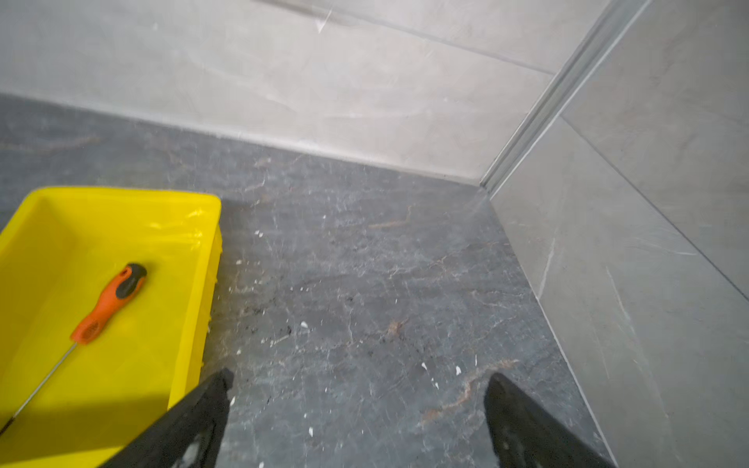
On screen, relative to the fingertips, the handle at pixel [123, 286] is higher.
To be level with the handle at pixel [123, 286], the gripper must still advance 171 mm.
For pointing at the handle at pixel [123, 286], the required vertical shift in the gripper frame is down.
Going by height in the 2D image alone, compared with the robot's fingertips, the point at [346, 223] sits higher.
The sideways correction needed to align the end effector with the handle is 255 mm left.
